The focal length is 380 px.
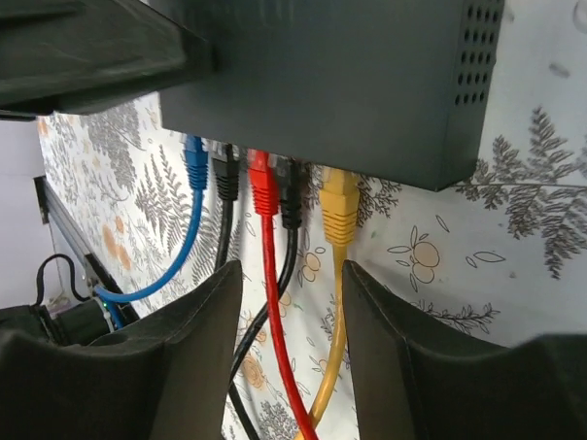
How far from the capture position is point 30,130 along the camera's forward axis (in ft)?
1.919

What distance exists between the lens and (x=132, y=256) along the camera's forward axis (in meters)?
0.379

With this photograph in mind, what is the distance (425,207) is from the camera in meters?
0.133

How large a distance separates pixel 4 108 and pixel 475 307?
184 mm

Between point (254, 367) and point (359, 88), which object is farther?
point (254, 367)

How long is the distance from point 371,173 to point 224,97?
0.253 ft

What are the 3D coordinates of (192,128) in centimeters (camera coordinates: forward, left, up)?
(18.2, 4.8, 4.4)

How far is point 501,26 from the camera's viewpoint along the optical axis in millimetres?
102

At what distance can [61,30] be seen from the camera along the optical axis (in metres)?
0.126

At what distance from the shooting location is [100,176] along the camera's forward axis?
388mm

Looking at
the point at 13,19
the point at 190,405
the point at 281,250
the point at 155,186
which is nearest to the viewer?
the point at 190,405

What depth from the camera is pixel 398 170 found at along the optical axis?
10.7 centimetres

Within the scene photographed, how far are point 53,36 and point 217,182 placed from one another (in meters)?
0.093

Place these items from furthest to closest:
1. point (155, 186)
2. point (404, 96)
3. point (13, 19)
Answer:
point (155, 186) > point (13, 19) > point (404, 96)

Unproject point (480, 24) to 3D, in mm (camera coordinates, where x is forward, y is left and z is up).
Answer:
(92, -46, 48)

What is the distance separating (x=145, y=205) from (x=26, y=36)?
204mm

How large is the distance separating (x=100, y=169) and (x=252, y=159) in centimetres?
27.7

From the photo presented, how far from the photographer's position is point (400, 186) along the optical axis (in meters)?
0.138

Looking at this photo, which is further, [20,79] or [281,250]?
[281,250]

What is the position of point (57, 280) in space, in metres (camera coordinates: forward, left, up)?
(0.743, 0.462, -0.118)

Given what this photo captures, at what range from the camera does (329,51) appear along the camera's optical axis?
114 millimetres

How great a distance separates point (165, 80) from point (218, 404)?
12.3cm

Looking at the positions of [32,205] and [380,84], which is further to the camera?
[32,205]
